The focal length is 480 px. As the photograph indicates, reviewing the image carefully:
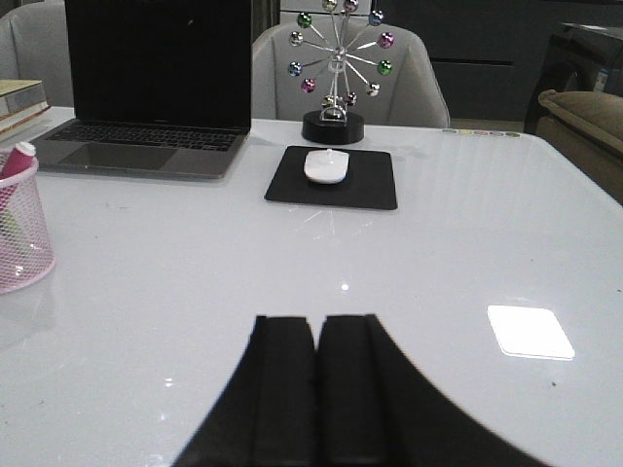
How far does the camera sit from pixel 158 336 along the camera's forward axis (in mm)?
369

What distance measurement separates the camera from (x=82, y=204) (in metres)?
0.558

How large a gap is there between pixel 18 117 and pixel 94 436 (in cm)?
64.4

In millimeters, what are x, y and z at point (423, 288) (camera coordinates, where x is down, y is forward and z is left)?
(60, 436, -105)

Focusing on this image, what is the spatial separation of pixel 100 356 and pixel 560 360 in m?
0.339

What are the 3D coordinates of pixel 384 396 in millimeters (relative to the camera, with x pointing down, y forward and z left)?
(31, 85, -13)

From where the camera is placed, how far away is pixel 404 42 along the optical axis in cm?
98.7

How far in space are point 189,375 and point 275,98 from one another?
800mm

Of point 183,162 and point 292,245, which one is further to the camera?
point 183,162

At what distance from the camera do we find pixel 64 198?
1.865 ft

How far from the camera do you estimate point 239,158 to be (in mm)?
709

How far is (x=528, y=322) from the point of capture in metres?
0.400

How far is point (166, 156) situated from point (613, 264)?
561 millimetres

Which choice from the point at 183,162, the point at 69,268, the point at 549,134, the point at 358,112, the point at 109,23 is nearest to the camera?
the point at 69,268

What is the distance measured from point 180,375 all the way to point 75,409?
0.067 meters

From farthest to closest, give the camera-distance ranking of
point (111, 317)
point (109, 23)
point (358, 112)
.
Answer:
point (358, 112)
point (109, 23)
point (111, 317)

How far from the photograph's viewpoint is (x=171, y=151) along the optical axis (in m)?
0.698

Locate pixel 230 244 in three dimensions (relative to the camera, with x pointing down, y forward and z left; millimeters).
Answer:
(23, 491, 80)

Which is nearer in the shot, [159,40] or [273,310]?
[273,310]

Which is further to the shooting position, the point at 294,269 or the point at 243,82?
the point at 243,82

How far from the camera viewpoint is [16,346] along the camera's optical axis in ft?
1.159

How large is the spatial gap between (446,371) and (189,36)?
2.127 ft

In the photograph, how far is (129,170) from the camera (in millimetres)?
634
